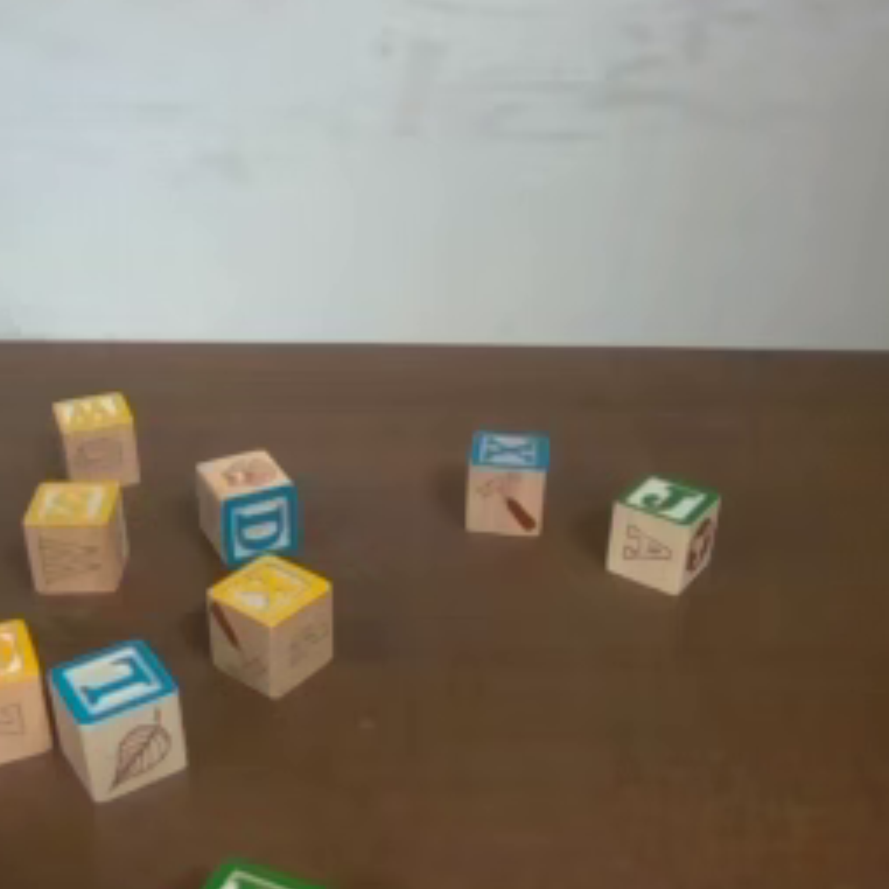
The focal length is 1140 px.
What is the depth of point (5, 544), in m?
0.452
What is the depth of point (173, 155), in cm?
57.5
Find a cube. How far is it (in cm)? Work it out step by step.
Position in the image: (267, 607)
Edges: (269, 558), (269, 694)
Span in the image = 694 - 558 = 136 px
Physical span ≈ 4.5 cm
Depth = focal length · physical span / span in the image = 1140 · 4.5 / 136 = 37.7 cm
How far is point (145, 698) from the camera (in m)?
0.326
